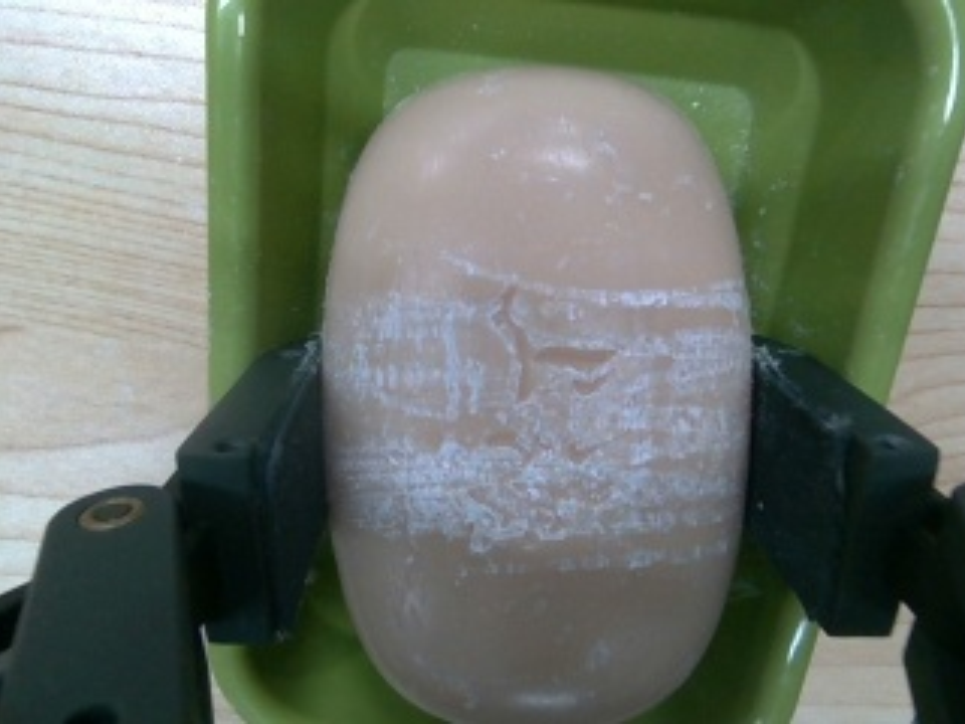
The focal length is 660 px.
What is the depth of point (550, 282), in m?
0.07
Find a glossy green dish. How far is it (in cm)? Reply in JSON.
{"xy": [821, 85], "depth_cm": 9.7}
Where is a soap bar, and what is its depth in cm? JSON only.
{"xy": [538, 312], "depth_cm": 6.9}
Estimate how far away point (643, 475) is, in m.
0.07
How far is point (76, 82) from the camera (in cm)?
11.3
